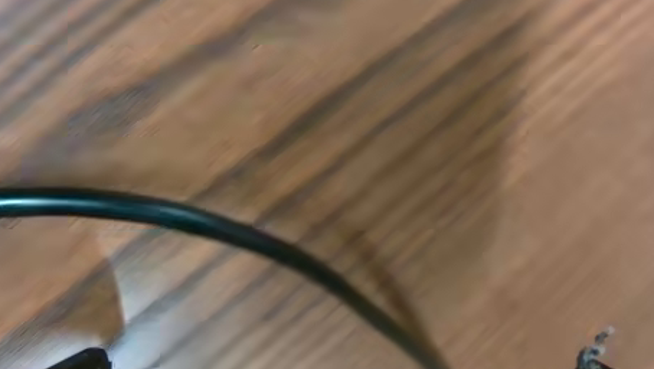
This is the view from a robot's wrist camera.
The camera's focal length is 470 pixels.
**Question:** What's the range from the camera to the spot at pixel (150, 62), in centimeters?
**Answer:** about 9.5 centimeters

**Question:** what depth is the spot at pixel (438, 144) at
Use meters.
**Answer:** about 0.126 meters

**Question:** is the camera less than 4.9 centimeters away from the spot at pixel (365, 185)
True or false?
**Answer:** false

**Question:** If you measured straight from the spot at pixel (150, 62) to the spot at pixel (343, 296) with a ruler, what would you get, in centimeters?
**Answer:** about 7.5 centimeters

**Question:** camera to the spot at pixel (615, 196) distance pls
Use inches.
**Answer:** about 6.3 inches

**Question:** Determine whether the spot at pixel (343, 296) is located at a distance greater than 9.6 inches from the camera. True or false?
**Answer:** false

